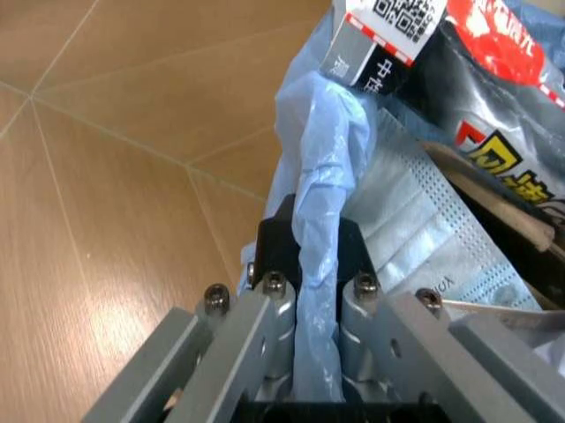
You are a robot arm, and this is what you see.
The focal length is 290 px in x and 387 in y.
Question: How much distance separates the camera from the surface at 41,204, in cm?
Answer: 30.6

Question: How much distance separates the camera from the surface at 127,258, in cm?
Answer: 31.2

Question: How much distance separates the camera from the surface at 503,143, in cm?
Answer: 9.0

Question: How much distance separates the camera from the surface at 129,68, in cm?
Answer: 39.2

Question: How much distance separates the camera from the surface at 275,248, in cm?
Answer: 11.2

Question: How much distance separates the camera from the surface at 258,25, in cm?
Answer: 48.9

